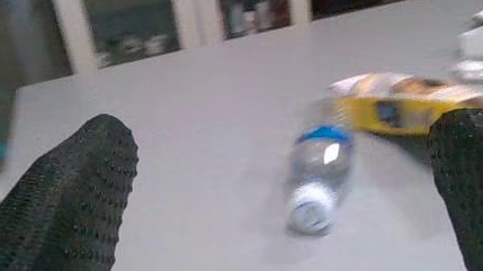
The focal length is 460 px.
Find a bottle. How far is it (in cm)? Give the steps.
Position in the image: (324, 146)
Edge pixels: (292, 162), (350, 170)
Size in the image = √((350 - 292)² + (170 - 162)²) = 59 px
True size ≈ 4.6 cm
Depth = focal length × true size / size in the image = 460 × 4.6 / 59 = 35.9 cm
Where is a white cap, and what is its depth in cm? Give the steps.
Position in the image: (314, 200)
Edge pixels: (310, 233), (315, 182)
Size in the image = √((315 - 310)² + (233 - 182)²) = 51 px
True size ≈ 3.7 cm
Depth = focal length × true size / size in the image = 460 × 3.7 / 51 = 33.4 cm
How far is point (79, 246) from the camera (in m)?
0.07
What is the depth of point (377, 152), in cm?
42.1
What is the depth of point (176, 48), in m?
1.25
